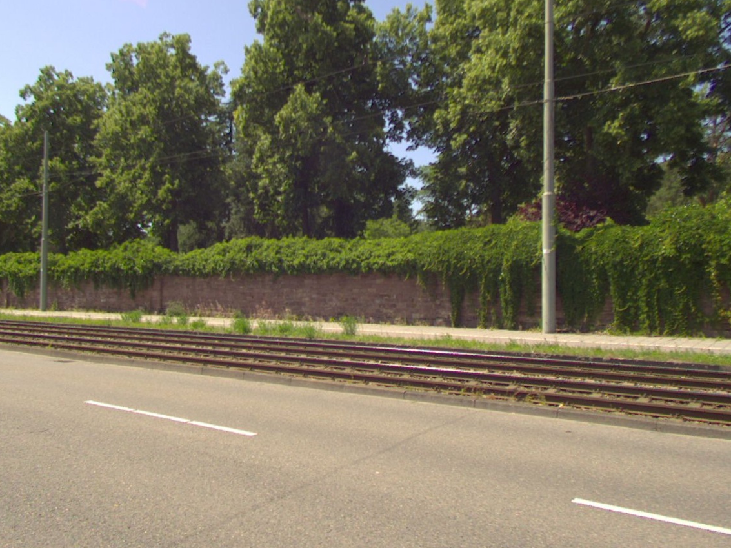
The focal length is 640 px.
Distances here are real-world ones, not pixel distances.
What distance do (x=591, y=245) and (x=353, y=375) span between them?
10.3m

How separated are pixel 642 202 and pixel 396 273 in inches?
325

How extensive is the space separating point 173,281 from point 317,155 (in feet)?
28.8

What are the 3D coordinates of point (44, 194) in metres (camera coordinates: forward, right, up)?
(34.56, -18.25, 4.39)

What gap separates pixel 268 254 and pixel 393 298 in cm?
594

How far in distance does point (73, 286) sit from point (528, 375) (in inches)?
1109

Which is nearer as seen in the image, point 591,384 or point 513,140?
point 591,384

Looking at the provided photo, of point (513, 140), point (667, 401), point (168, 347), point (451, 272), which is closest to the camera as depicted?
point (667, 401)

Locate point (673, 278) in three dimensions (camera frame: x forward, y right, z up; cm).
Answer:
(1825, 804, -12)

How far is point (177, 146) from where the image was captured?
34.0 meters

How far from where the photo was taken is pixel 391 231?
195 ft

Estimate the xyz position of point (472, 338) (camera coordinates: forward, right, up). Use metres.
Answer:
(18.42, 2.90, -1.74)

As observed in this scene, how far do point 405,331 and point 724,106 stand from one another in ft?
39.0

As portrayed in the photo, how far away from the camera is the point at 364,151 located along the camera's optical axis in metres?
26.5

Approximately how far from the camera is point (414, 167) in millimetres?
27631

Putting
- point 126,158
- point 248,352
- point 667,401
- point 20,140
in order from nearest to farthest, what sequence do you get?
1. point 667,401
2. point 248,352
3. point 126,158
4. point 20,140

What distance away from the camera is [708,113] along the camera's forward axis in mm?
21702

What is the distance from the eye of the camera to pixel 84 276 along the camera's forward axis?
1281 inches

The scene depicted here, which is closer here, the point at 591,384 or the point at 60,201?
the point at 591,384

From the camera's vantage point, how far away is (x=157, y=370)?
11.7 m

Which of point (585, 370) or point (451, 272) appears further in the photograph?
point (451, 272)

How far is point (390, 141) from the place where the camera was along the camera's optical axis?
2837 centimetres

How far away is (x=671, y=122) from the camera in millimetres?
19564
